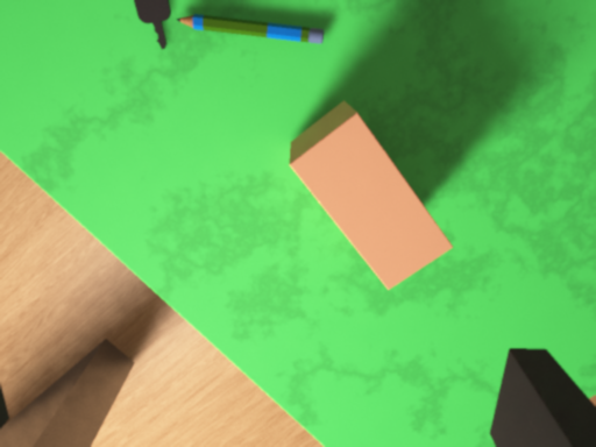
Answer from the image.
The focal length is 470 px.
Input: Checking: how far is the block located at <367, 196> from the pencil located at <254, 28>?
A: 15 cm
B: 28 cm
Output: A: 15 cm
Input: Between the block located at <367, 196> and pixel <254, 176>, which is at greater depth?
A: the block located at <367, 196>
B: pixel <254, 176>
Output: B: pixel <254, 176>
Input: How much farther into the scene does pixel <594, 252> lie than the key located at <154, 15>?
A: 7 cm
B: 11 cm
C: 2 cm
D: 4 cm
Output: A: 7 cm
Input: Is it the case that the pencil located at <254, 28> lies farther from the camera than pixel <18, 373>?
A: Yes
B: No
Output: B: No
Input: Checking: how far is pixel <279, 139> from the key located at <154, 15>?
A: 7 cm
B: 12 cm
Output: B: 12 cm
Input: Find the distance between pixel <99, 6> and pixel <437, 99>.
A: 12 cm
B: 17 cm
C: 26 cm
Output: C: 26 cm
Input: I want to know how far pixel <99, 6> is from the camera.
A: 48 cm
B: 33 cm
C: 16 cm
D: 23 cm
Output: B: 33 cm
